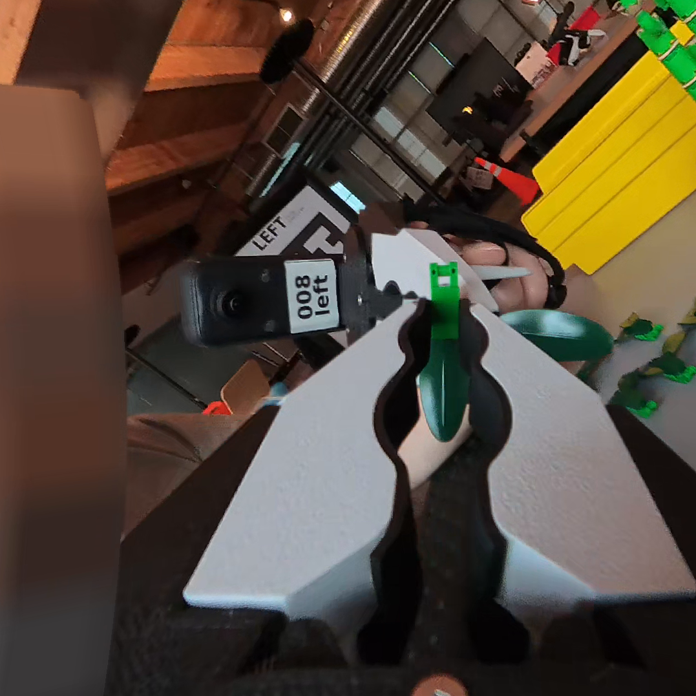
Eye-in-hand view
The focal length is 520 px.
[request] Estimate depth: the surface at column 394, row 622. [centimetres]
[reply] 34.5 cm
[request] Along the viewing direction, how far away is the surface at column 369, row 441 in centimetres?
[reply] 8.8 cm
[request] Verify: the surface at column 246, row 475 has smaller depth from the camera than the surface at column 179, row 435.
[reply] yes
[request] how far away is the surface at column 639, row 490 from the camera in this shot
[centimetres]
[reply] 7.1 cm
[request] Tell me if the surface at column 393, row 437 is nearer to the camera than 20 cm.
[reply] yes
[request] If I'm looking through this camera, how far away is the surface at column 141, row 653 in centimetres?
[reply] 6.4 cm
